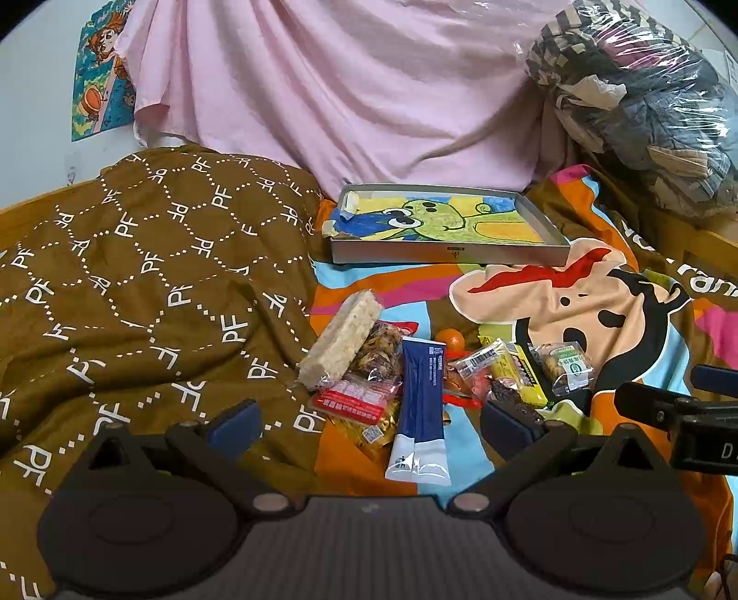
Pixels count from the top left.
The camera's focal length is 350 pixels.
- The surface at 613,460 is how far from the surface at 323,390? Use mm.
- 246 millimetres
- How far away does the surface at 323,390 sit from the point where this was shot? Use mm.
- 287 millimetres
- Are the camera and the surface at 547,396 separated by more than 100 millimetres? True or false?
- true
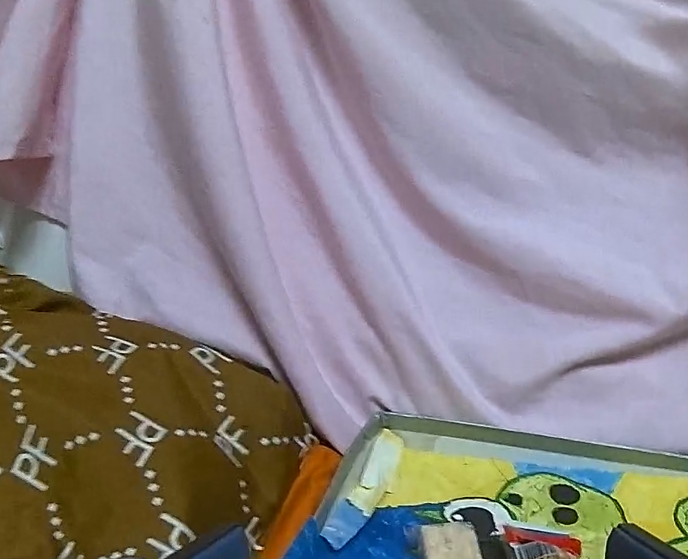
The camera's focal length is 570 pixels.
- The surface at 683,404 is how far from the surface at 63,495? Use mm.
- 467 millimetres
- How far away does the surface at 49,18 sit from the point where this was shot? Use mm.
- 468 millimetres
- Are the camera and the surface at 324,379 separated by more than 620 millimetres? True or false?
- false
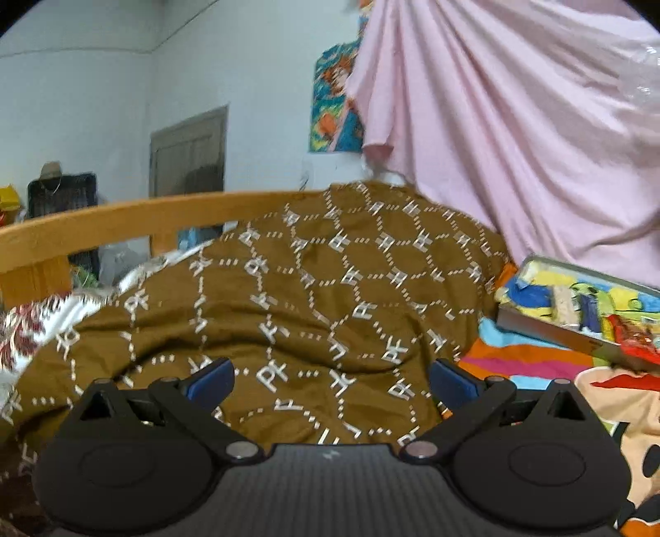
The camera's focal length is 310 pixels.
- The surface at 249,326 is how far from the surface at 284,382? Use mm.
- 67 millimetres
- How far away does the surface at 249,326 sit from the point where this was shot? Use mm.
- 305 millimetres
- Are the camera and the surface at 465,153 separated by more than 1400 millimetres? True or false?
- false
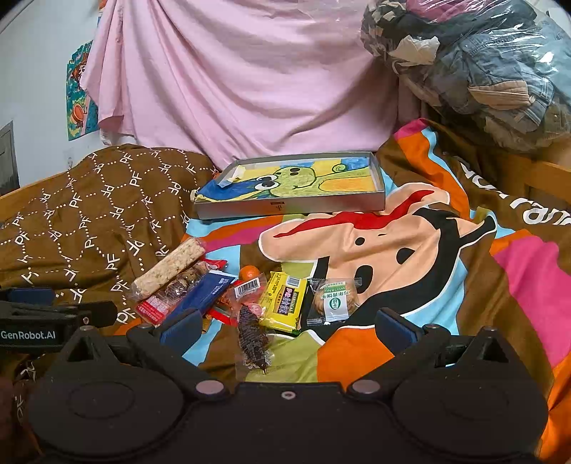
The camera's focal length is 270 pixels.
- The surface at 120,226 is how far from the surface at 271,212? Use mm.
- 286 millimetres
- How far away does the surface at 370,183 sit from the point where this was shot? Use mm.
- 524 millimetres
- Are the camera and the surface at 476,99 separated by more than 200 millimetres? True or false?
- true
